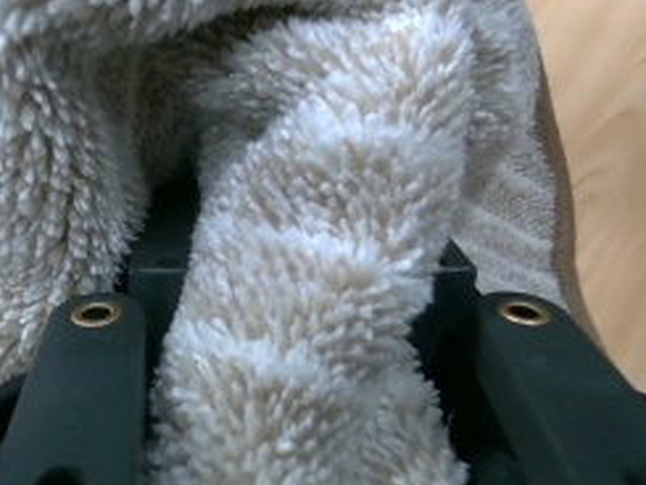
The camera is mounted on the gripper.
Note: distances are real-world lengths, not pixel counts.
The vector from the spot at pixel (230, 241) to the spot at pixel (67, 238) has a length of 1.1 in.
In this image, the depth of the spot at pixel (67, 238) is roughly 3.2 in.
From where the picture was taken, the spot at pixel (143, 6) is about 2.7 in away.
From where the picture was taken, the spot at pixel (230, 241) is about 2.9 in away.
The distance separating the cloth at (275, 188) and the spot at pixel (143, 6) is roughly 1.1 in.
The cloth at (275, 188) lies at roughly 2.9 in from the camera.
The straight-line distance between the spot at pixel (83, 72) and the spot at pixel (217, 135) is 0.8 in.
